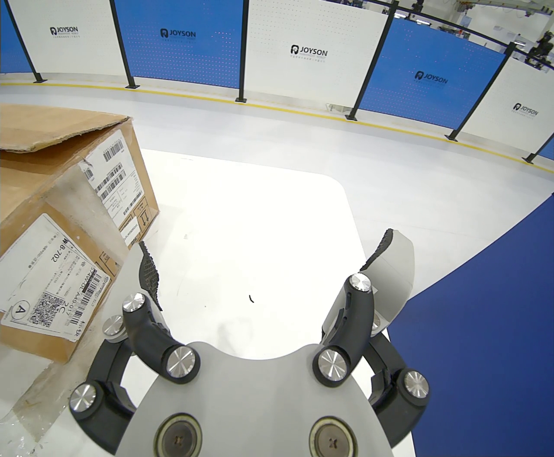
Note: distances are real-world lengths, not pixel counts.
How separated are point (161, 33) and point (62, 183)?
307.6 cm

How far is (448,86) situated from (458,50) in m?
0.37

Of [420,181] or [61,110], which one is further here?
[420,181]

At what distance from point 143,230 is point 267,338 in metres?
0.24

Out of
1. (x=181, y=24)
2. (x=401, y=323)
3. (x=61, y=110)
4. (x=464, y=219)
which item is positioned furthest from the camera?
(x=181, y=24)

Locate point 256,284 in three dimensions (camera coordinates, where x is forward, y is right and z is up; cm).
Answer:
(30.1, -0.6, -8.1)

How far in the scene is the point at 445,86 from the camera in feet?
7.33

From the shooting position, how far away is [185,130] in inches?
78.35

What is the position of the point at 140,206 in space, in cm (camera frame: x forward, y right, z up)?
(31.6, -17.6, 3.1)

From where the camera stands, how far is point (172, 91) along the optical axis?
103.65 inches

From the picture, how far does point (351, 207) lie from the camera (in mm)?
1500

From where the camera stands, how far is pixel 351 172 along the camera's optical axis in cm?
179.1

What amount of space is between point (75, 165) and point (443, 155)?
10.419ft

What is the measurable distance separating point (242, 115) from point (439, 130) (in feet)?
8.62

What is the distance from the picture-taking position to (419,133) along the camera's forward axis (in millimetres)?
2611

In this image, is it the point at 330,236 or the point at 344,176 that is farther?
the point at 344,176

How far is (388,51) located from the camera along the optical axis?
6.879ft

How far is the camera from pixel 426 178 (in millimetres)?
1880

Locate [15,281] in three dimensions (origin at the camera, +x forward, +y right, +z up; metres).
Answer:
(0.164, -0.193, -0.042)

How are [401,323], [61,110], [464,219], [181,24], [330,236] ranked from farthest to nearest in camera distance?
[181,24] > [464,219] > [401,323] > [330,236] > [61,110]

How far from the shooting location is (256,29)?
212.1 cm

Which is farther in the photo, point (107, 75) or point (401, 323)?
point (107, 75)

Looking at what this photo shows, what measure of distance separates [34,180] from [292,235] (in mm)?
314
